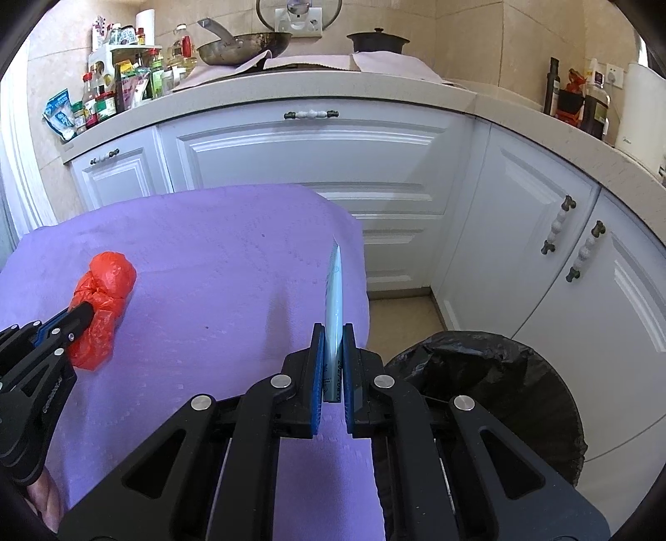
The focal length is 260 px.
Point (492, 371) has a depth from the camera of 9.4in.
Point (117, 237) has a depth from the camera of 10.3in.
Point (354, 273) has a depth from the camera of 9.6in.
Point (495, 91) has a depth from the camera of 19.6in.
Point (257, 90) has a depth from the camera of 17.1in.
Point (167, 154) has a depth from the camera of 20.1in.
